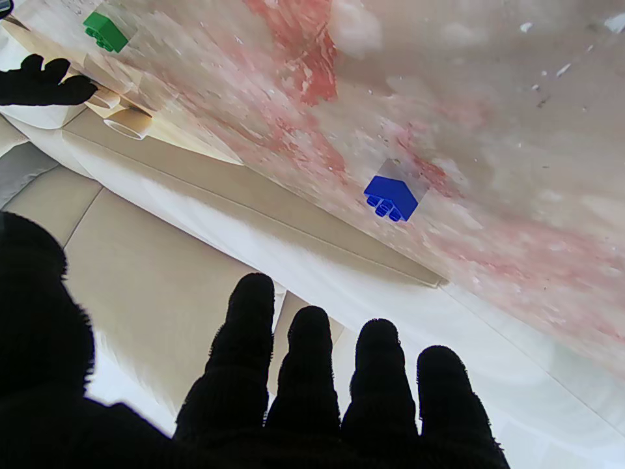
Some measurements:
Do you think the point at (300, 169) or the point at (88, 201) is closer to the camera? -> The point at (300, 169) sits closer.
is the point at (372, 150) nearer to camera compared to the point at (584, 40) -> no
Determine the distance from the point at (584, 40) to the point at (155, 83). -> That's roughly 17.7 inches.
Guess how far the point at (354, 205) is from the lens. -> It's about 15.8 inches away.
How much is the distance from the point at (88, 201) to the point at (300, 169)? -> My estimate is 16.8 inches.
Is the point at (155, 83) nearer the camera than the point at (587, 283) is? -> no
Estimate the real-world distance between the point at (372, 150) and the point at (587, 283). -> The distance is about 6.7 inches.
